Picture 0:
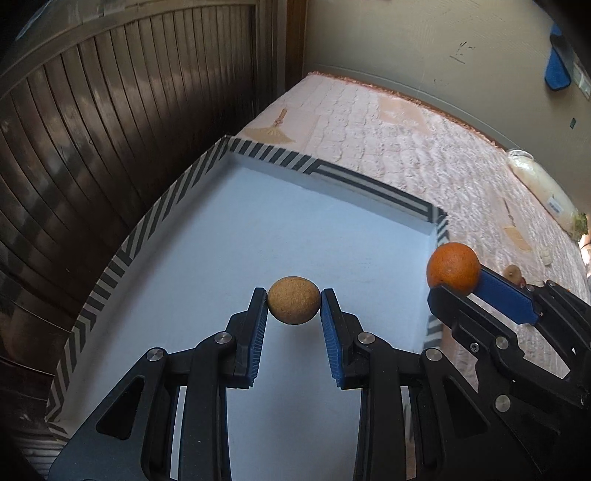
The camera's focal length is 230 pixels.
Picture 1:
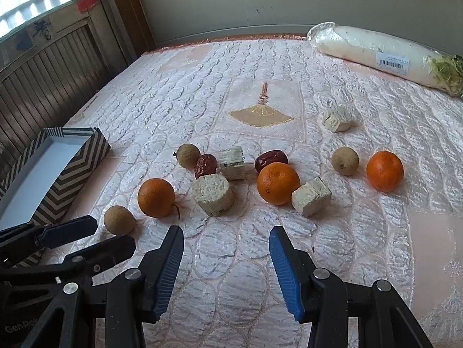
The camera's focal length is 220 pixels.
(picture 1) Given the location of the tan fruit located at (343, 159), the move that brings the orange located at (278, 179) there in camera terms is 5.9 centimeters to the right, 1.6 centimeters up and 0.6 centimeters forward.
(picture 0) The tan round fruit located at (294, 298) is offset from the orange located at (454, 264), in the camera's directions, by 8.1 centimeters to the left, 1.5 centimeters down and 1.3 centimeters forward.
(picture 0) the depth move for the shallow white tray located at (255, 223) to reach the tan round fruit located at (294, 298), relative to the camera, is closer
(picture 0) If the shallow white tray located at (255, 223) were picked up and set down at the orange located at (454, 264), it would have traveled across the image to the right.
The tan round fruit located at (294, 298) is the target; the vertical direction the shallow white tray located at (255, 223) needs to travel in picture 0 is down.
